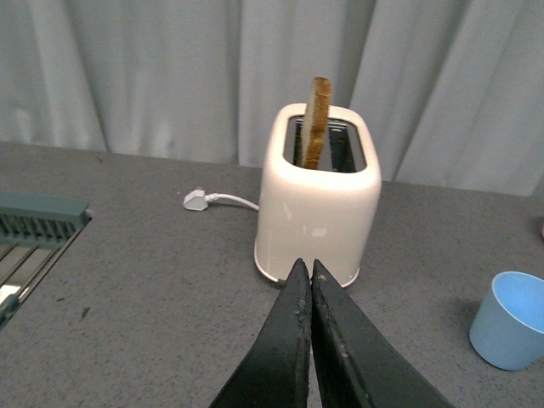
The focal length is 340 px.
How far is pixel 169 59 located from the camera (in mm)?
566

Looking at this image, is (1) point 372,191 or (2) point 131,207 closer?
(1) point 372,191

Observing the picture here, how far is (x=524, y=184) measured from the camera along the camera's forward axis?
63.2 centimetres

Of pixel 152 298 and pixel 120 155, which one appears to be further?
pixel 120 155

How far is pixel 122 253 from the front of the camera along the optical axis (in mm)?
463

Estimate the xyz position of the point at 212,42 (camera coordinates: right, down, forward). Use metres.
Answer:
(-0.096, -0.270, 0.545)

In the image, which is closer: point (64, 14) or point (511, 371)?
point (511, 371)

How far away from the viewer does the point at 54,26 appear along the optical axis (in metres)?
0.54

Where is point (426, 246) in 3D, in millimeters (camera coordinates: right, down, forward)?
(236, 58, 515)

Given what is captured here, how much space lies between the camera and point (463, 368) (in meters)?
0.36

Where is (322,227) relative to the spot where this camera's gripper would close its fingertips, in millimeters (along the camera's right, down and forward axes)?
(43, 1, 257)

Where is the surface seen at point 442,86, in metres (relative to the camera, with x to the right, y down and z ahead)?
(0.264, -0.190, 0.521)

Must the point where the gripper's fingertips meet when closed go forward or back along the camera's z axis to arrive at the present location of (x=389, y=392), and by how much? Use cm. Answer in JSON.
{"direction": "back", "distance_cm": 4.5}

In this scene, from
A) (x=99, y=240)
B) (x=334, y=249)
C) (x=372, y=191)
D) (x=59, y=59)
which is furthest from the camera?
(x=59, y=59)

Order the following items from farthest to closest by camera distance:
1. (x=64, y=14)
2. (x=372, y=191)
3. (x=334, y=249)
1. (x=64, y=14)
2. (x=334, y=249)
3. (x=372, y=191)

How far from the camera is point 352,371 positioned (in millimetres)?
62

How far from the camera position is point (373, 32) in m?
0.50

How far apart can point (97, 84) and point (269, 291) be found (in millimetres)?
497

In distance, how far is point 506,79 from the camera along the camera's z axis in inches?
20.75

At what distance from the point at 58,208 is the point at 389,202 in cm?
54.8

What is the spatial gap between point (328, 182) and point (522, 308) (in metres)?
0.26

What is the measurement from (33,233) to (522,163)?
2.788ft

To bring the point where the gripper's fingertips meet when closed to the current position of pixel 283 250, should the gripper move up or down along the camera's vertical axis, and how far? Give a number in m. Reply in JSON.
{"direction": "down", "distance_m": 0.028}

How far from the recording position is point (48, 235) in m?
0.54

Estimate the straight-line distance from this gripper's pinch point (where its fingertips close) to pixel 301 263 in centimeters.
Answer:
0.8

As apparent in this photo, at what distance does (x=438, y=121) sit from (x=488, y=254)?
0.23m

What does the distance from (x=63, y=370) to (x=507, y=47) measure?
0.70 metres
